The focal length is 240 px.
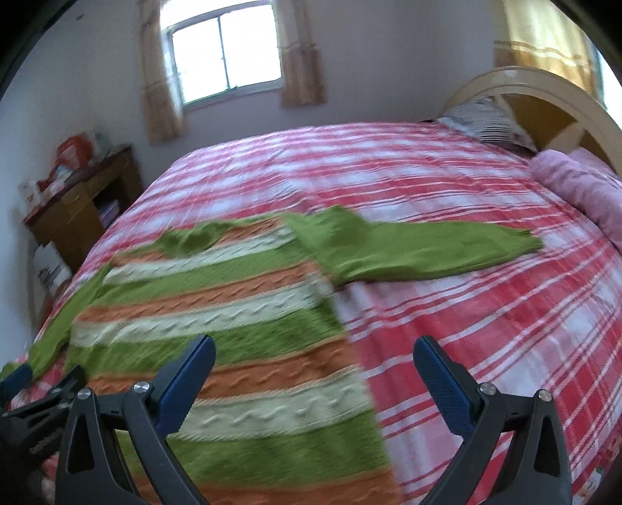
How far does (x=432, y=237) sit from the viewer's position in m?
0.349

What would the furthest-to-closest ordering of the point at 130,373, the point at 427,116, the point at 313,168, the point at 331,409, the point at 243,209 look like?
the point at 427,116
the point at 313,168
the point at 243,209
the point at 130,373
the point at 331,409

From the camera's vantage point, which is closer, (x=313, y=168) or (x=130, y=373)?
(x=130, y=373)

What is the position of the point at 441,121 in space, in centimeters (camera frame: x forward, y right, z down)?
(120.6, 85.4, -97.7)

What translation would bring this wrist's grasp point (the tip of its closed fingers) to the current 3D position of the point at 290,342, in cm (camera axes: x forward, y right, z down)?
(10.7, -2.4, 4.1)

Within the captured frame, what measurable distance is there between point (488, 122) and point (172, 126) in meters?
2.346

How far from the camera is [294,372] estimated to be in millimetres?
211

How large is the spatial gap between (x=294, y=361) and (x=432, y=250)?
0.251 m

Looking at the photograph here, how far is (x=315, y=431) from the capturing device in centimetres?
16.7

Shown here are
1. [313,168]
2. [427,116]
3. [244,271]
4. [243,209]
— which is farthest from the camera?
[427,116]

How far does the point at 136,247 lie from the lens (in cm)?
40.7

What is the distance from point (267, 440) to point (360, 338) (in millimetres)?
138

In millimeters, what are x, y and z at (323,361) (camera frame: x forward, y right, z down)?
(216, 9, 90)

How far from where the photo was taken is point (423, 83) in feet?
5.343

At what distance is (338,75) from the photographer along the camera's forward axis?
1605mm

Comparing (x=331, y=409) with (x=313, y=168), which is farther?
(x=313, y=168)

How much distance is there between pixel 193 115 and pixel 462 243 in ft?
7.520

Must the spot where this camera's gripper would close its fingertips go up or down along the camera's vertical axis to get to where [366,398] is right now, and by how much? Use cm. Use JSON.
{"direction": "down", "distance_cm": 7.9}

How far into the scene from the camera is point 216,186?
624 mm

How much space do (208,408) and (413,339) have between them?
21.7 centimetres

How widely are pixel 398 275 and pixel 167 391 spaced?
0.906 ft

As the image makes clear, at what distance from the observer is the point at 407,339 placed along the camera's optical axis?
225 mm

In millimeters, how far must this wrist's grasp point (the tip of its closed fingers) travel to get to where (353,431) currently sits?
111

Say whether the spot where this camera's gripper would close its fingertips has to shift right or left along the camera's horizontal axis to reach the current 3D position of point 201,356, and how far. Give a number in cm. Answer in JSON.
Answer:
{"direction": "left", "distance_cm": 5.3}

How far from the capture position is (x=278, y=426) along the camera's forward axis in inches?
6.77

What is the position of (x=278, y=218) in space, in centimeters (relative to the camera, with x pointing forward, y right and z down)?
(41.4, -6.2, -8.6)

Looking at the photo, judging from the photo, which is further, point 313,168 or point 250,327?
point 313,168
